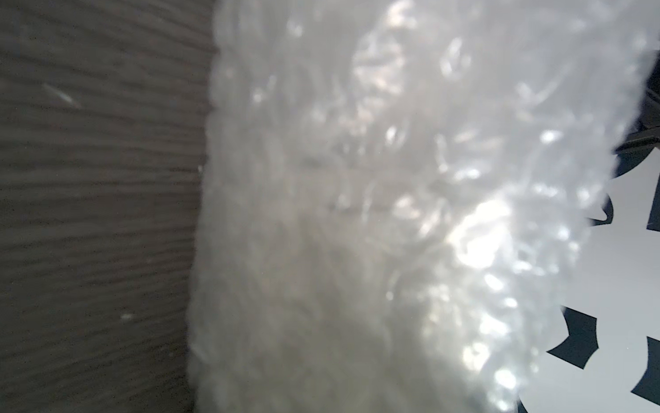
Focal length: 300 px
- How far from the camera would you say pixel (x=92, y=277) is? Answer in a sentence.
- The depth of pixel (x=92, y=277) is 63 mm.
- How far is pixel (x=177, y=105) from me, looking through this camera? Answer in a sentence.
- Relative to the camera, pixel (x=177, y=105) sits at a depth of 67 mm.
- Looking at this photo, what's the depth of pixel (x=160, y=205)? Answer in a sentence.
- The depth of pixel (x=160, y=205) is 69 mm.
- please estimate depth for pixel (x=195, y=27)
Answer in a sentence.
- The distance between the lens and pixel (x=195, y=27) is 67 mm.
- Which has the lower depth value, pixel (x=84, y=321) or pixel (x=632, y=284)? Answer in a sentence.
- Between pixel (x=632, y=284) and pixel (x=84, y=321), the nearer to the camera turns out to be pixel (x=84, y=321).
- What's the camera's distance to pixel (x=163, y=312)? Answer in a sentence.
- The camera sees pixel (x=163, y=312) at a depth of 76 mm.
